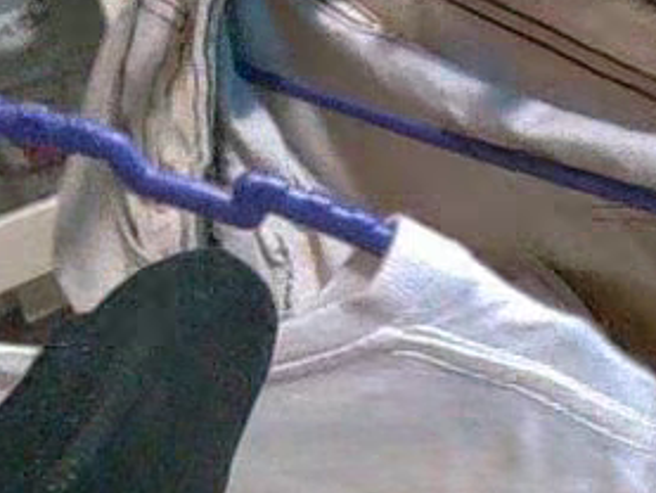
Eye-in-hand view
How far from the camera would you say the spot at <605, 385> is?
20 cm.

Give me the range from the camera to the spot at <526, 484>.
23 cm.

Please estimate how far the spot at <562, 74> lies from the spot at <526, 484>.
13 cm.

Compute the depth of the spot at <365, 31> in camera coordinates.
32 cm.

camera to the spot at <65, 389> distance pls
7 cm.

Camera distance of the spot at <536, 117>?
29 cm.

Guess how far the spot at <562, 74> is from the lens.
29 cm.

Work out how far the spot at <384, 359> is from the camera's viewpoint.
21 cm.

